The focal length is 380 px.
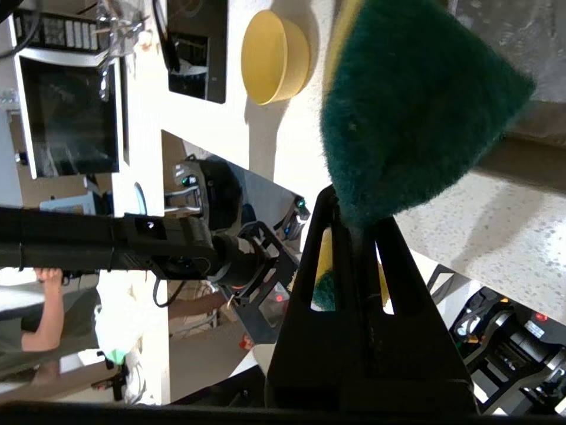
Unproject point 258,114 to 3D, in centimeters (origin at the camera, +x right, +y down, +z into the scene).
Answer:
(-4.0, -16.5, 64.1)

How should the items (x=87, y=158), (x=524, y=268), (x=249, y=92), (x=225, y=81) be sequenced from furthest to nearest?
(x=87, y=158) → (x=225, y=81) → (x=249, y=92) → (x=524, y=268)

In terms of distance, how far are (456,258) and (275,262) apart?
1.222ft

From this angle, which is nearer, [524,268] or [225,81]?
[524,268]

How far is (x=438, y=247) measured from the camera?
375mm

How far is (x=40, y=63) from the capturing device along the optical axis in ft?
3.706

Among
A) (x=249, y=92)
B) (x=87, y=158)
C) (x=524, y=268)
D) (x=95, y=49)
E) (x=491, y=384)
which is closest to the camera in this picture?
(x=524, y=268)

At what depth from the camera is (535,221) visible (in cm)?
29.3

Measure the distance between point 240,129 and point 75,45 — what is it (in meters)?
0.766

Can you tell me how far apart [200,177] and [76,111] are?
4.272 feet

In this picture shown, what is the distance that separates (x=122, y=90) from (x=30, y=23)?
10.81 inches

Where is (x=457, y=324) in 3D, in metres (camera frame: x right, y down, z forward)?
(0.506, 0.325, 1.057)

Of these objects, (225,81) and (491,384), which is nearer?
(225,81)

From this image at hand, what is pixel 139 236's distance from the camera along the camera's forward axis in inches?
21.01

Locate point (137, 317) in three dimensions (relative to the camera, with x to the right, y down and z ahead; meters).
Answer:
(-0.581, 0.423, 1.568)

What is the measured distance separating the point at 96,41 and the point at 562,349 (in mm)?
1521

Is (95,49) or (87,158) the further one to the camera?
(87,158)

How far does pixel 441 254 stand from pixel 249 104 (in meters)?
0.427

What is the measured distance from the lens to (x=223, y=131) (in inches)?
30.03

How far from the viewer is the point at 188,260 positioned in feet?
1.941

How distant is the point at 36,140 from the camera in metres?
1.271

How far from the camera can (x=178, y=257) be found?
57.7cm
